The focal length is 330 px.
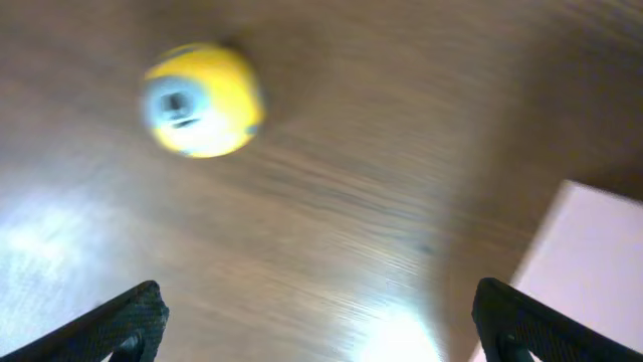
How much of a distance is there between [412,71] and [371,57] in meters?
0.028

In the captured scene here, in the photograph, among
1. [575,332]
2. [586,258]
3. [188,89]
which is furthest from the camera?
[586,258]

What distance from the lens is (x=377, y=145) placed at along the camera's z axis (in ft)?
0.708

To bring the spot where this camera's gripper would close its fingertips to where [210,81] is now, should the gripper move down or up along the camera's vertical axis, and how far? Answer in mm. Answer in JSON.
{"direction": "up", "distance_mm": 81}

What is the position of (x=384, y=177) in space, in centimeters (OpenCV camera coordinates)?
(4.1, -0.3, 22.1)

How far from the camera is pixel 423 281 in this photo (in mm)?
241

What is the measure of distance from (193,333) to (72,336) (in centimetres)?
21.1

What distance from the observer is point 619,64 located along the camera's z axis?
8.07 inches

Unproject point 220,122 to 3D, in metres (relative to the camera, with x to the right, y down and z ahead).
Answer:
(-0.050, -0.029, 0.159)

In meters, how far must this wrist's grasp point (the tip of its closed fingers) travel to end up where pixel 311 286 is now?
0.151

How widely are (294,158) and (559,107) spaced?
176mm

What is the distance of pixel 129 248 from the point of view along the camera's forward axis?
23.1 centimetres

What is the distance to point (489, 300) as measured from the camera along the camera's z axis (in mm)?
87

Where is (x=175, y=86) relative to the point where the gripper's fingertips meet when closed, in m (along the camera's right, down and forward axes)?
(-0.068, -0.078, 0.056)

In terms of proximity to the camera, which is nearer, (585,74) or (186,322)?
(585,74)

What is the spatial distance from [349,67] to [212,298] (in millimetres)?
190

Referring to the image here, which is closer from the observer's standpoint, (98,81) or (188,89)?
(188,89)

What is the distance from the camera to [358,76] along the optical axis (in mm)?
205

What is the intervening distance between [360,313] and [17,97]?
0.896ft

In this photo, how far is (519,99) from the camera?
0.688 ft

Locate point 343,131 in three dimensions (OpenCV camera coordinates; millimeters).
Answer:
(13, -33, 213)

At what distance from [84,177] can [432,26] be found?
24.7 cm

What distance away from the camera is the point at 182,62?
0.154 metres

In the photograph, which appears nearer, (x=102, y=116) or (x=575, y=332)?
(x=575, y=332)

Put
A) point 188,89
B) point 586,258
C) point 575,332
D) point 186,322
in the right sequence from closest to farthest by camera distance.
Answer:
point 575,332
point 188,89
point 586,258
point 186,322

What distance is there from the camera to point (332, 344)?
25.3 centimetres

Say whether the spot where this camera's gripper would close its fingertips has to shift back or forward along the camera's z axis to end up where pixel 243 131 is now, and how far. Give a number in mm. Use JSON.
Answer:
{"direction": "forward", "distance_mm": 77}
